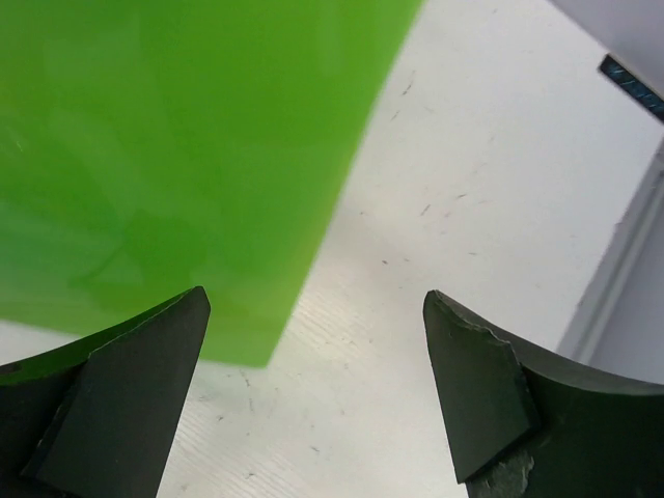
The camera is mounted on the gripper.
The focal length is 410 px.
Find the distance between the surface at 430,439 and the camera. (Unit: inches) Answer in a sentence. From the viewpoint of this photo, the surface at 430,439 is 13.7 inches away.
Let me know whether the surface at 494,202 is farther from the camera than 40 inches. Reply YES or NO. NO
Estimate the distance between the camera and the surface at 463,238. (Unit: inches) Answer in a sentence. The z-distance from the camera to the surface at 463,238 is 15.4 inches.
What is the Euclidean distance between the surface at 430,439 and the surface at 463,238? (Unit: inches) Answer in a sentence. Taking depth into account, the surface at 430,439 and the surface at 463,238 are 7.3 inches apart.
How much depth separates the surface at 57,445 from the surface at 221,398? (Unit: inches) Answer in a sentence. Seen from the camera, the surface at 221,398 lies further off than the surface at 57,445 by about 10.2 inches.
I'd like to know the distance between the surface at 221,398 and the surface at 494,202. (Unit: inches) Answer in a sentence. The segment joining the surface at 221,398 and the surface at 494,202 has a length of 12.3 inches.
